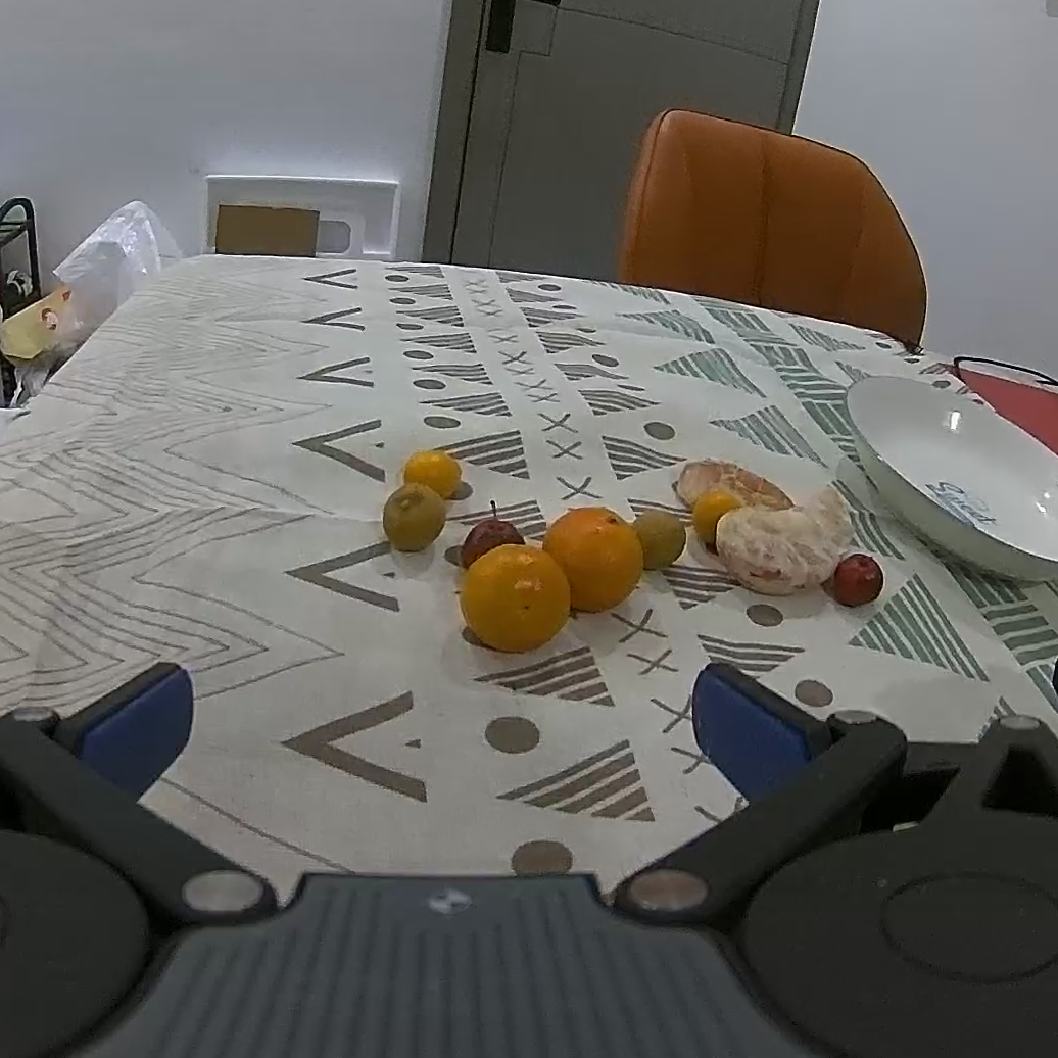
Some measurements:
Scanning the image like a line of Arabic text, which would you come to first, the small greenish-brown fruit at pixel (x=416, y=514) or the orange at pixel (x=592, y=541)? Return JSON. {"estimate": "the orange"}
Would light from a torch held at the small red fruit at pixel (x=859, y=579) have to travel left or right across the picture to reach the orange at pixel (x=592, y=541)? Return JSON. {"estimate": "left"}
